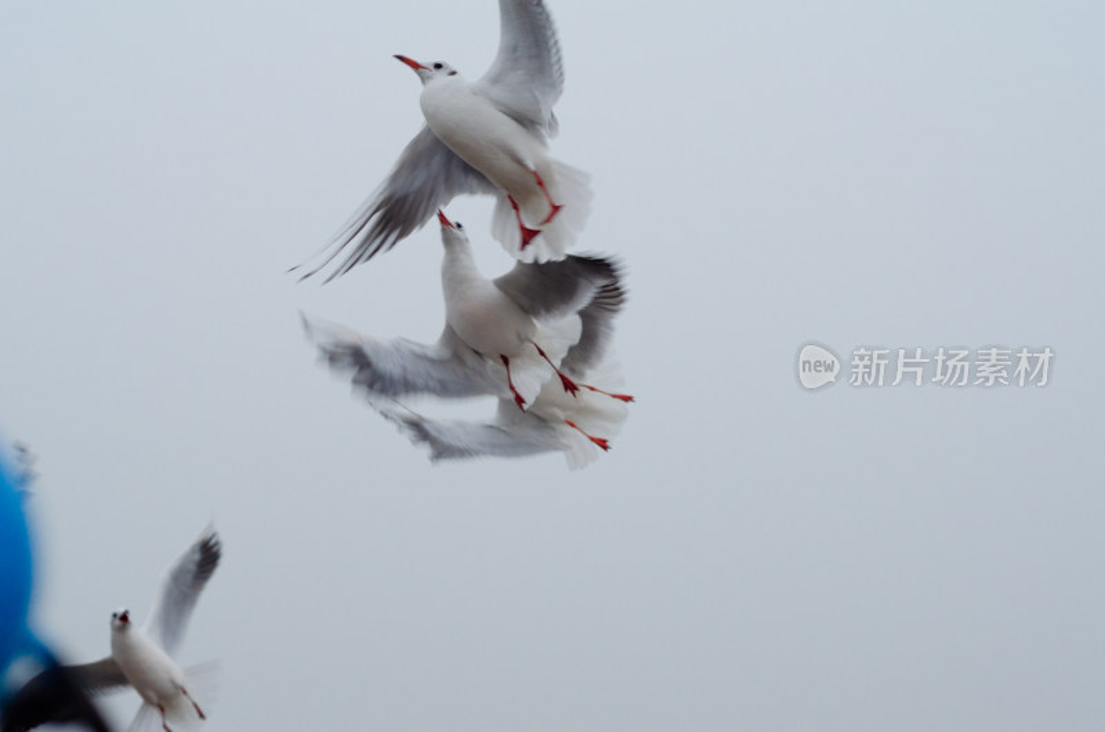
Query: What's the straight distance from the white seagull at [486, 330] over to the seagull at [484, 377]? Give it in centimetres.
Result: 11.0 centimetres
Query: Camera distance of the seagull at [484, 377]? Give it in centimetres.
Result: 336.7 centimetres
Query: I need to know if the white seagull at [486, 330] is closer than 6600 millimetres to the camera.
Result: yep
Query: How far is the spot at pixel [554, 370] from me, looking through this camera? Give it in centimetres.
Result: 335.7 centimetres
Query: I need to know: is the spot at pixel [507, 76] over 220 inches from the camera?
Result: nope
